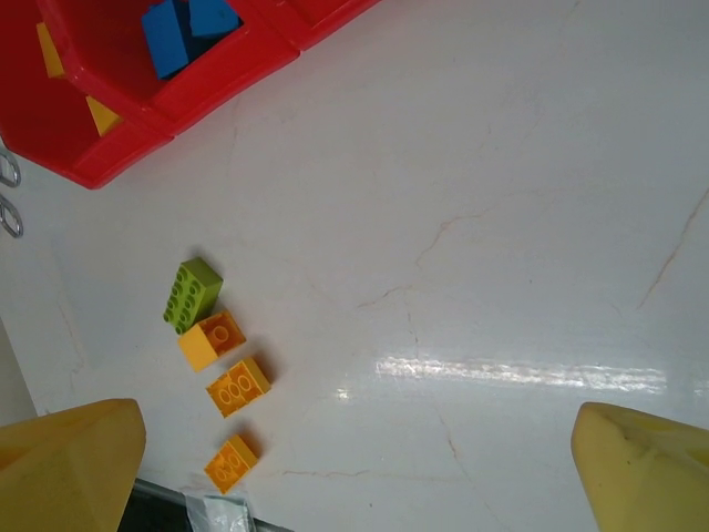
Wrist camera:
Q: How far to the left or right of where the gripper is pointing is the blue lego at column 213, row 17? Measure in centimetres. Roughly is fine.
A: 8 to the left
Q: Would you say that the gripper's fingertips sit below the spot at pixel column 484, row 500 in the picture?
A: no
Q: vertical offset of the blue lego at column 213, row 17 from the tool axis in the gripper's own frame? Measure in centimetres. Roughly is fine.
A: 9 up
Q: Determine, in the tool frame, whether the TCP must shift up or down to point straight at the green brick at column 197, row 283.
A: down
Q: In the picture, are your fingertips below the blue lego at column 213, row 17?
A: yes
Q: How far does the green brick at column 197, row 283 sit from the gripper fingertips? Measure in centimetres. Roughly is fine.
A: 28
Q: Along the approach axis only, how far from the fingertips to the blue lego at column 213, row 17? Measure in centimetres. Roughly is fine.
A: 21
